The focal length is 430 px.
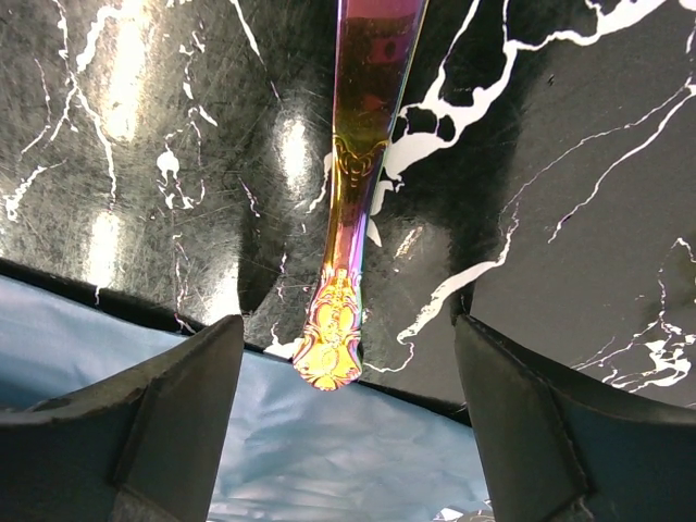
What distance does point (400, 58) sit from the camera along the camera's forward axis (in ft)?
0.306

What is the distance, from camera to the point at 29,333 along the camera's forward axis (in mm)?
166

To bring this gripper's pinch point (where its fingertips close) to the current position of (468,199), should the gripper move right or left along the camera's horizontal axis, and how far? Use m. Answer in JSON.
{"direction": "right", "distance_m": 0.034}

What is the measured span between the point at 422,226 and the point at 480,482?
0.568 feet

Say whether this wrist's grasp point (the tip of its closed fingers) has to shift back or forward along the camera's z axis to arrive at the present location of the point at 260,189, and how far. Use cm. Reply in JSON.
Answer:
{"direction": "back", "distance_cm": 3.0}

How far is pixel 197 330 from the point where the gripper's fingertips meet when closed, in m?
0.059

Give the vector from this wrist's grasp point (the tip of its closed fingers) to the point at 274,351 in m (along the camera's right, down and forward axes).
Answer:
(-0.029, 0.015, 0.019)

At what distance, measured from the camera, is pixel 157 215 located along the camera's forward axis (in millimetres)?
128

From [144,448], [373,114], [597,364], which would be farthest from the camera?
[597,364]

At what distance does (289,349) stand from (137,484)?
0.093m

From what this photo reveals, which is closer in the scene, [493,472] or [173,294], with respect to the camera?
[493,472]

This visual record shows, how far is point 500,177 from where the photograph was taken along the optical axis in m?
0.112

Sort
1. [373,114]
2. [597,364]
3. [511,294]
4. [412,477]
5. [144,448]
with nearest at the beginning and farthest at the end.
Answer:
1. [144,448]
2. [373,114]
3. [511,294]
4. [597,364]
5. [412,477]

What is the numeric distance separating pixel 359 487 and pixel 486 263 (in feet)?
0.584

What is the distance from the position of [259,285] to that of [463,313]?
7.0 centimetres

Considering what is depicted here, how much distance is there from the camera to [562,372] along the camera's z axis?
9.1 centimetres

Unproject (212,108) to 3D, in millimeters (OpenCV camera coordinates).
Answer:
(-35, -39, 105)

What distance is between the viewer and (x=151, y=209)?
126mm

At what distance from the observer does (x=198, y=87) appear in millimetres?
101

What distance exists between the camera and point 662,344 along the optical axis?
5.97 inches

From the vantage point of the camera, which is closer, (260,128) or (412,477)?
(260,128)

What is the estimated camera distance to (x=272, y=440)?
0.215 meters

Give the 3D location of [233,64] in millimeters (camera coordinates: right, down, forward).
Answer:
(-27, -46, 98)

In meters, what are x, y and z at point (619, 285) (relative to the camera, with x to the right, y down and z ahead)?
(0.085, 0.006, 0.134)

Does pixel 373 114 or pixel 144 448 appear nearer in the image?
pixel 144 448

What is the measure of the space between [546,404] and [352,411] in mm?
124

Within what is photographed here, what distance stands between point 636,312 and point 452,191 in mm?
81
